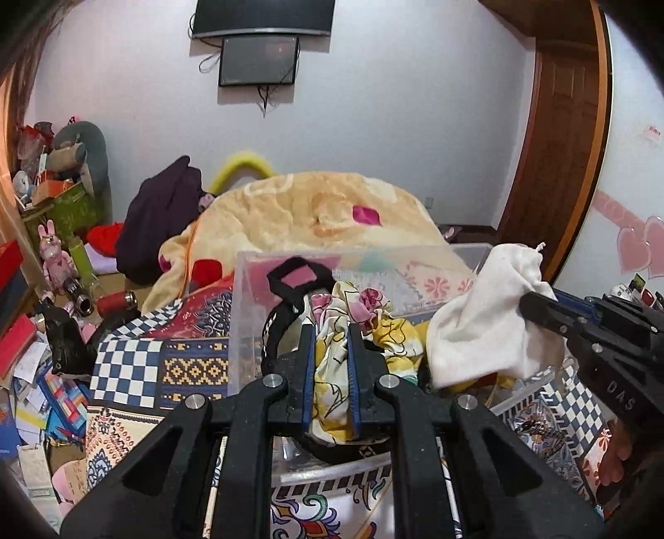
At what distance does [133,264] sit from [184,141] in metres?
0.944

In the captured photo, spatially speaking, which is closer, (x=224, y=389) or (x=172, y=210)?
(x=224, y=389)

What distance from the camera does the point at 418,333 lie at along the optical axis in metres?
0.147

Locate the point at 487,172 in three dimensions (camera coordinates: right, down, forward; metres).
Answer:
(1.288, -0.798, 1.748)

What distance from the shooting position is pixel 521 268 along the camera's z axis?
141mm

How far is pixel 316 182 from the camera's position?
0.717 metres

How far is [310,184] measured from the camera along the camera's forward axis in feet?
2.331

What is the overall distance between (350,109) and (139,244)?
50.54 inches

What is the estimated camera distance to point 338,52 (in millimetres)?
1036

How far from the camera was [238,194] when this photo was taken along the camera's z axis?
700mm

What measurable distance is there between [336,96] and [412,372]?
1486mm

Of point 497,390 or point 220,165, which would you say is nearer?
point 497,390

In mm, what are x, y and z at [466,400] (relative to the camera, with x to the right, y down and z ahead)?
(42, 42, 64)

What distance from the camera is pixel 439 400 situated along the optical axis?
0.235ft

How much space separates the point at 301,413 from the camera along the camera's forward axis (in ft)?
0.227

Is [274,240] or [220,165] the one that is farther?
[220,165]

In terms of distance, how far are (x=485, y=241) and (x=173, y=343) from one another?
92.31 inches

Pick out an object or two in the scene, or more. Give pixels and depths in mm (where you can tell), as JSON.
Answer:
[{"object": "clear plastic bin", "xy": [249, 315]}, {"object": "cream fleece blanket", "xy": [307, 216], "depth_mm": 675}, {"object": "wooden door", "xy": [556, 145]}, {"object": "dark purple garment", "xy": [162, 220], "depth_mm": 582}, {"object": "patterned bedspread", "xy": [137, 373], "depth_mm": 163}]
